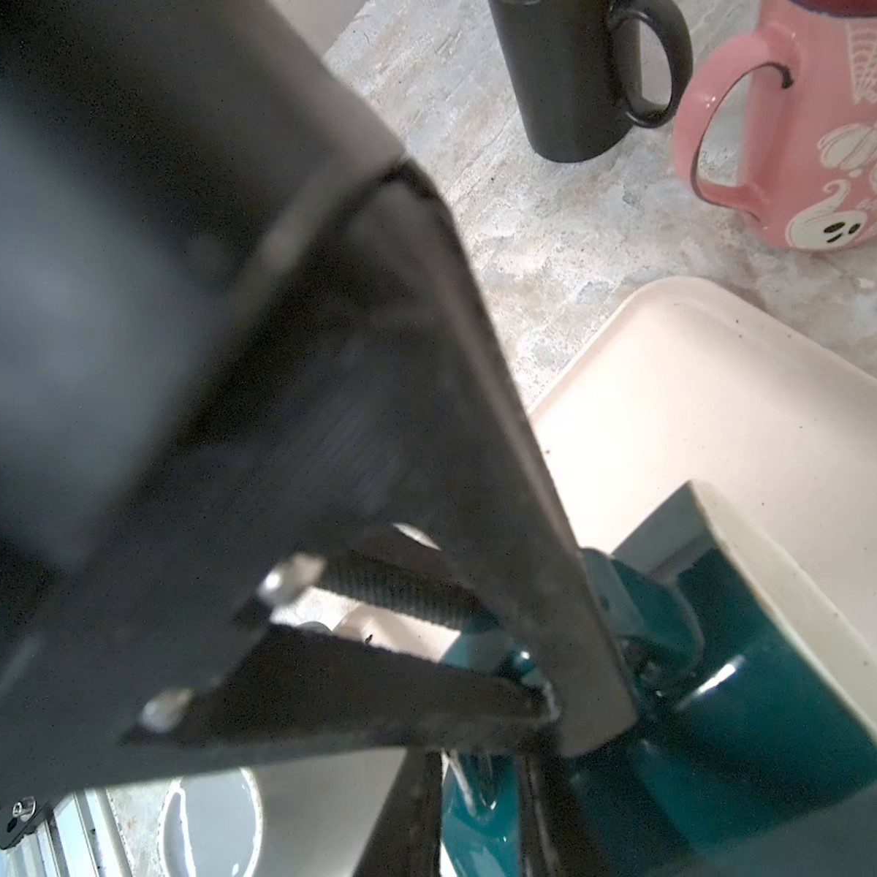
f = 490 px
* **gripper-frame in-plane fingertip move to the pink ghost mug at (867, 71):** right 13.7 cm / up 12.7 cm
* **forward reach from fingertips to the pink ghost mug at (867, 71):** 15.7 cm
